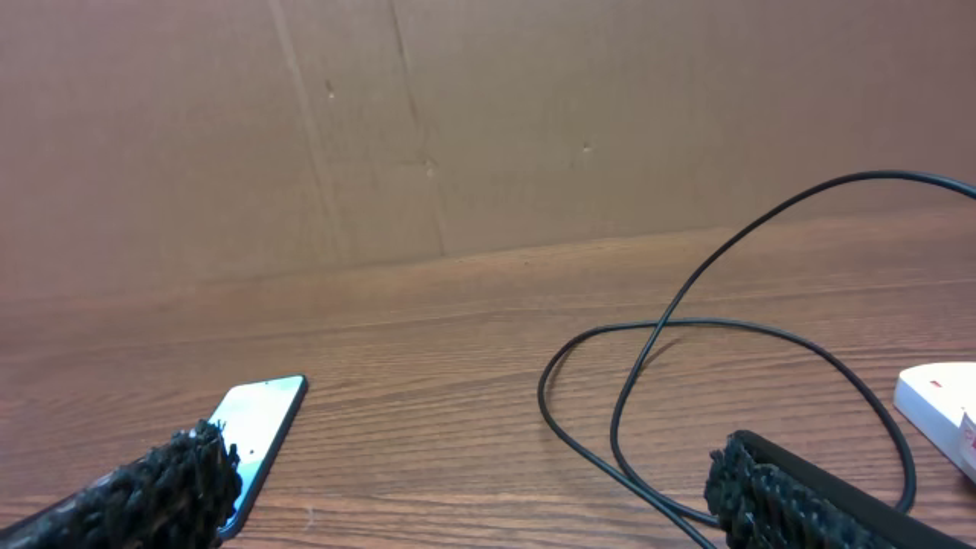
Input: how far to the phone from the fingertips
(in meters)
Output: 0.38 metres.
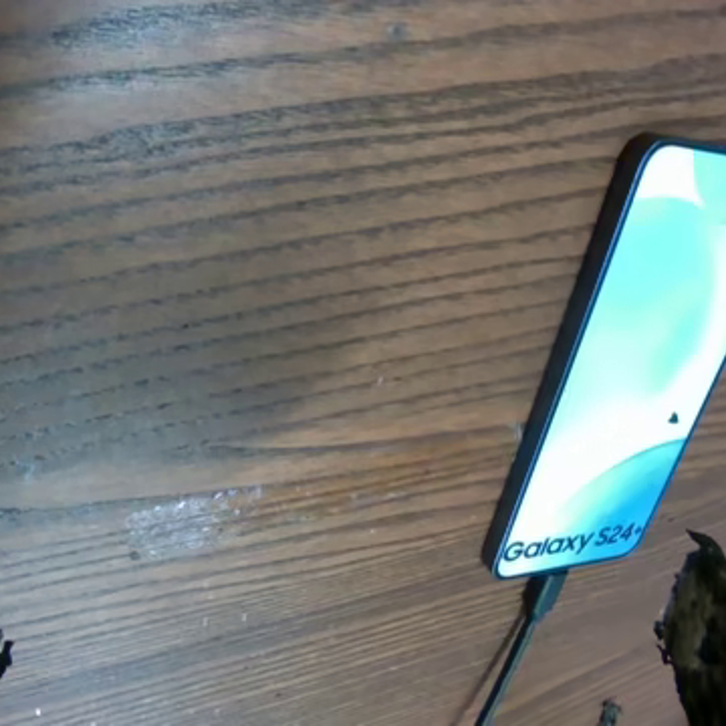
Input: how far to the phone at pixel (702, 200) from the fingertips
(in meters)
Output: 0.17 metres.
